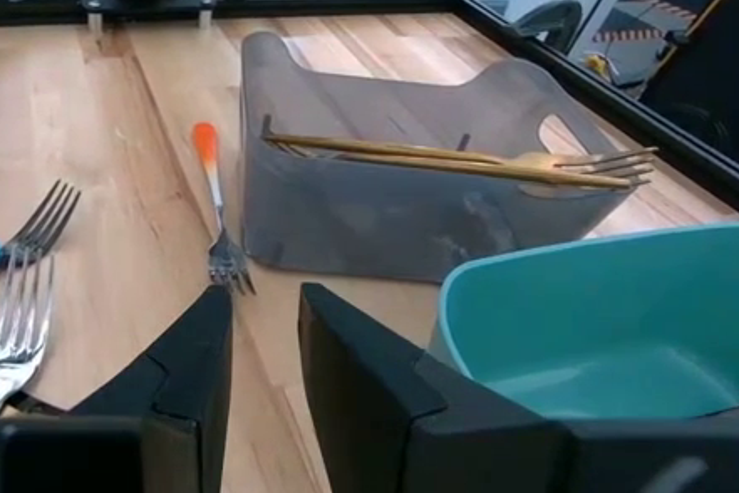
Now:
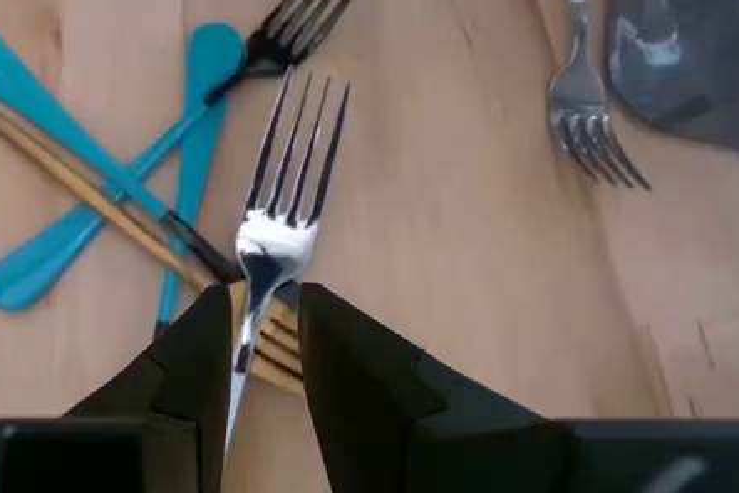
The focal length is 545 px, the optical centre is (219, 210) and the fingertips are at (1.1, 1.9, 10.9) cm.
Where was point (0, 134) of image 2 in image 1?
out of view
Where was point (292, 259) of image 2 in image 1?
[20, 377]
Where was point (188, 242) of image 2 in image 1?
out of view
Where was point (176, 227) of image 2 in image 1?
out of view
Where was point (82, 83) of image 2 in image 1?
out of view
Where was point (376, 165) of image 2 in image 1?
[92, 313]
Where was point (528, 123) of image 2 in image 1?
[196, 275]
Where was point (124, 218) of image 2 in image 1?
out of view
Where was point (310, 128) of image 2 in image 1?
[40, 293]
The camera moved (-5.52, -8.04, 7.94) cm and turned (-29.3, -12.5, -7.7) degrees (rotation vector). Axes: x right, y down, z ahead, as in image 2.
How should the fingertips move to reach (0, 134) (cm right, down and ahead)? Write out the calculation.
In image 1: out of view, so can't triangulate
Estimated depth ~ 19.3 cm
Right of the camera = (x - centre x) * depth / focal length = (0 - 219) * 19.3 / 545 = -7.8 cm
Down from the camera = (y - centre y) * depth / focal length = (134 - 210) * 19.3 / 545 = -2.7 cm
From the fingertips = (right, down, depth) - fingertips = (-7.8, -2.7, 19.3) - (1.1, 1.9, 10.9) = (-8.9, -4.6, 8.4) cm
Between the fingers? no
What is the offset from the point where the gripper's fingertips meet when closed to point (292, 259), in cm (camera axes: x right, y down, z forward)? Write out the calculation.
In image 1: (20, 377)
Lens distortion: small
With the camera's turn undone = (20, 377) rotated by (29.3, 12.5, 7.7) degrees = (149, 71)
Parallax in y = 71 - 259 = -188 px
Pixels from centre = 71 - 210 = -139 px
Depth = (focal length * move down - pixels from centre * move ahead) / parallax = (545 * (-8.04) - (-139) * 7.94) / (-188) = (-4381.8 - (-1103.66)) / (-188) = -3278.14 / (-188) = 17.4 cm
Right of the camera = (x - centre x) * depth / focal length = (292 - 219) * 17.4 / 545 = 2.3 cm
Down from the camera = (y - centre y) * depth / focal length = (259 - 210) * 17.4 / 545 = 1.6 cm
From the fingertips = (right, down, depth) - fingertips = (2.3, 1.6, 17.4) - (1.1, 1.9, 10.9) = (1.2, -0.3, 6.5) cm
Between the fingers? no
